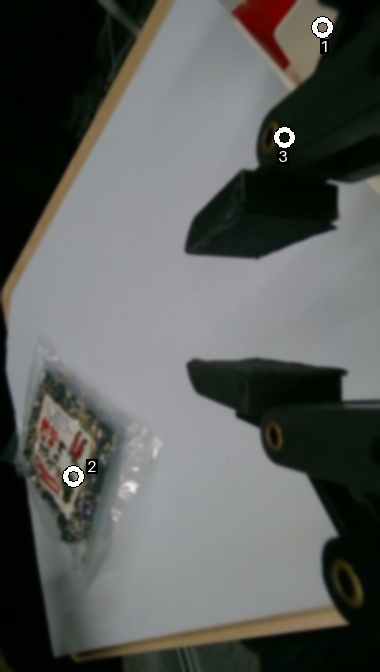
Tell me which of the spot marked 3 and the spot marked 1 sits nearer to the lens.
the spot marked 3

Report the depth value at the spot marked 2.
380 mm

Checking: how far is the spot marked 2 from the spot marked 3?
398 mm

